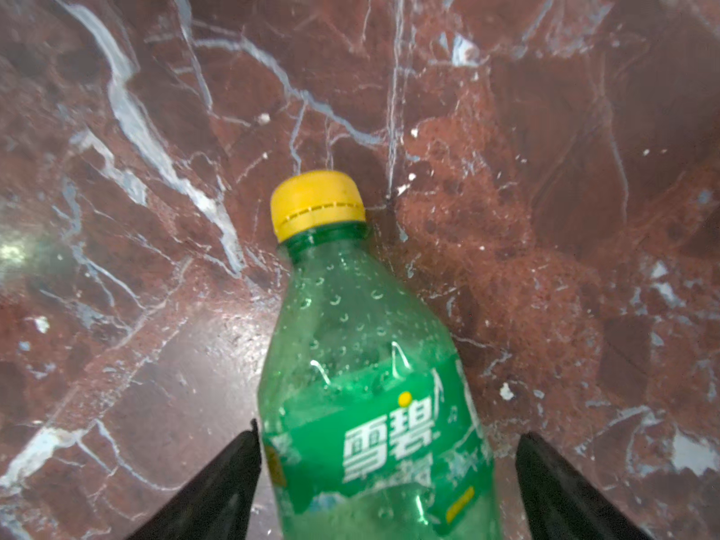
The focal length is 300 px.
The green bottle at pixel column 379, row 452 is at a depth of 2.7 in.
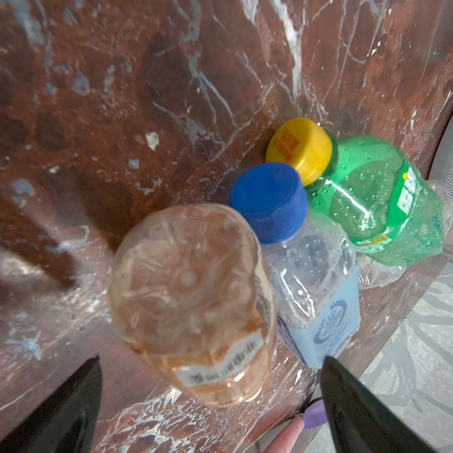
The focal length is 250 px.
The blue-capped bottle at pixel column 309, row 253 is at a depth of 4.6 in.
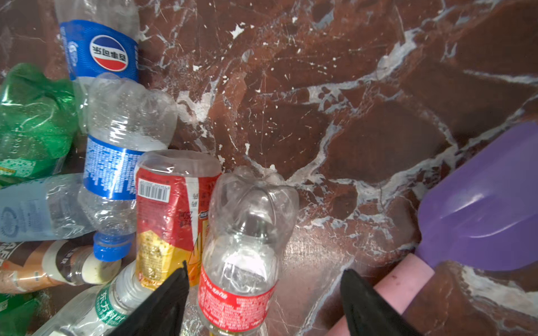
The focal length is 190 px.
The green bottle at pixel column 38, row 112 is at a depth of 6.5 in.
